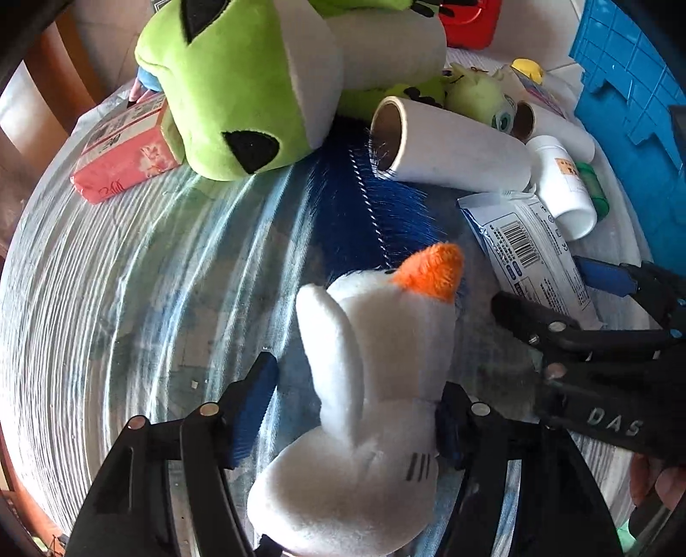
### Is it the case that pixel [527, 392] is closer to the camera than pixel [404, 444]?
No.

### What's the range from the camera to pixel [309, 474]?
64 mm.

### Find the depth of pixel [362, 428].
72 mm.

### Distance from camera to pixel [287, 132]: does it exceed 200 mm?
No.

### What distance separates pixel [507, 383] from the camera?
113 mm.

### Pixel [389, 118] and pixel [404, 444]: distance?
142 mm.

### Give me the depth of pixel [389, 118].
113 mm.

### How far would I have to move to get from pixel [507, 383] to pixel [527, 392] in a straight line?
16 mm.

